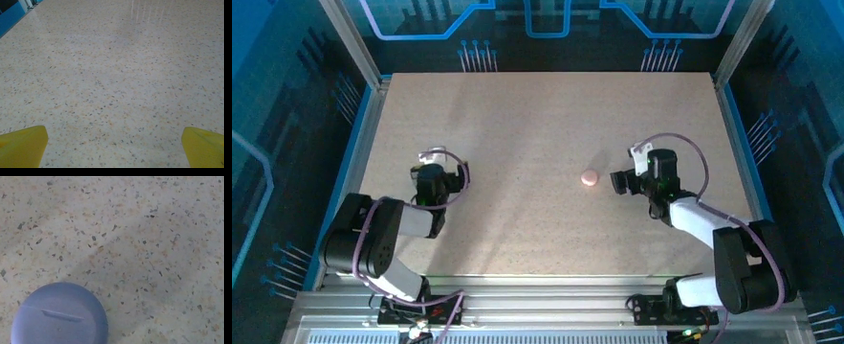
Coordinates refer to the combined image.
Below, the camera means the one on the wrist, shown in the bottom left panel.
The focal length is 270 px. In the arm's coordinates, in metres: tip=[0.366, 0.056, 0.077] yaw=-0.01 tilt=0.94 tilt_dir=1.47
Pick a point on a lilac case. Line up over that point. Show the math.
Lilac case: at (59, 331)
Where the gripper would land: (100, 333)
Offset right in the picture ≈ -0.020 m
Offset up in the picture ≈ 0.001 m
Picture right, in the arm's axes = (cos(yaw), sin(yaw)) = (cos(-0.01), sin(-0.01)) = (1.000, -0.010)
Picture up, in the arm's axes = (-sin(yaw), cos(yaw)) = (0.010, 1.000)
Move = offset right * picture right + offset up * picture up = -0.020 * (1.000, -0.010) + 0.001 * (0.010, 1.000) = (-0.020, 0.001) m
Goal = tip + move = (0.366, 0.056) + (-0.020, 0.001) = (0.346, 0.057) m
Distance to move = sqrt((-0.020)^2 + 0.001^2) = 0.02002 m
Already lined up (within 0.02 m)? 0.02002 >= 0.02, so no
